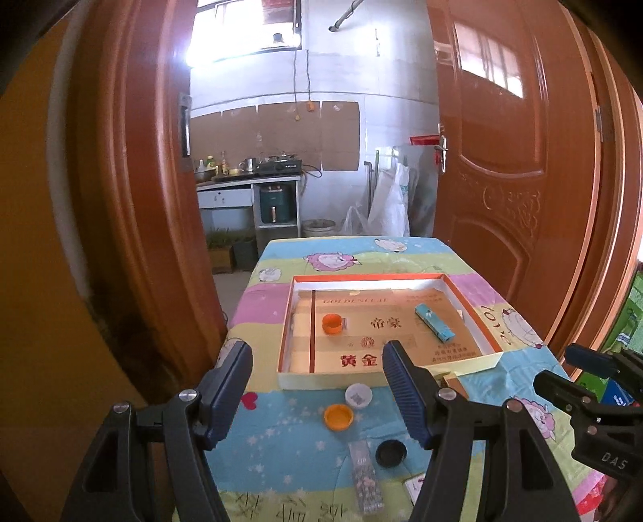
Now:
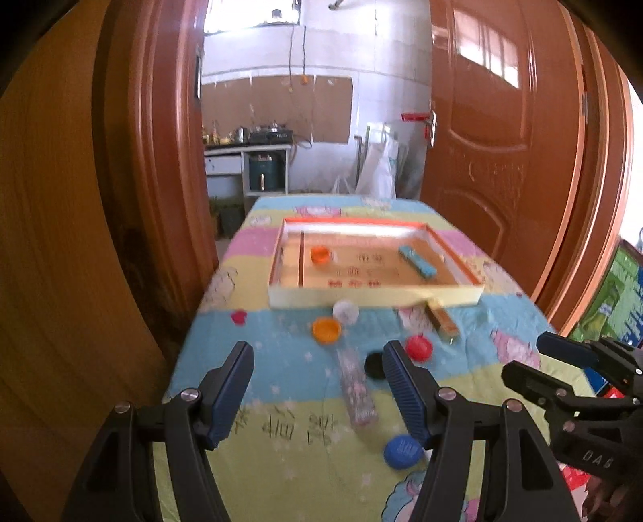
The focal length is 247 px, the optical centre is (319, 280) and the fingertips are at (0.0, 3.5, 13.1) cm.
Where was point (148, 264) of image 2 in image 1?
[150, 351]
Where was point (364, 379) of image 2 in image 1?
[374, 471]
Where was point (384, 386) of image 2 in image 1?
[396, 474]
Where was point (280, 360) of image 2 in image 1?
[292, 449]
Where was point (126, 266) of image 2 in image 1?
[126, 363]
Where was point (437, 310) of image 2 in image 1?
[452, 381]
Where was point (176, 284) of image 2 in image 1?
[182, 363]
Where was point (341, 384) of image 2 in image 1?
[351, 475]
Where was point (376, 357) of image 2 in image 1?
[389, 444]
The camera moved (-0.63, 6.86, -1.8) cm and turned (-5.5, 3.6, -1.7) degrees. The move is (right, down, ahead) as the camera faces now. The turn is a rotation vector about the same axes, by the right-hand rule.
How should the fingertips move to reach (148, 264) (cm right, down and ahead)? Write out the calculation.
Same point in image 1: (150, 351)
Lens distortion: too large to triangulate
Depth: about 22.0 cm
Right of the camera: about -18.5 cm
Down from the camera: about -1.7 cm
From the fingertips = (right, down, depth) - fingertips = (-18.5, -1.7, 22.0) - (0.0, 3.5, 13.1) = (-18.5, -5.2, 8.9) cm
Would closing now pinch that exact spot? no
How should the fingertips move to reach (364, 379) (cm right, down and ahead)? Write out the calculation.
Same point in image 1: (374, 471)
Lens distortion: too large to triangulate
Depth: about 20.1 cm
Right of the camera: about 3.9 cm
Down from the camera: about 8.6 cm
From the fingertips = (right, down, depth) - fingertips = (3.9, 8.6, 20.1) - (0.0, 3.5, 13.1) = (3.9, 5.1, 7.0) cm
Would closing now pinch that exact spot? no
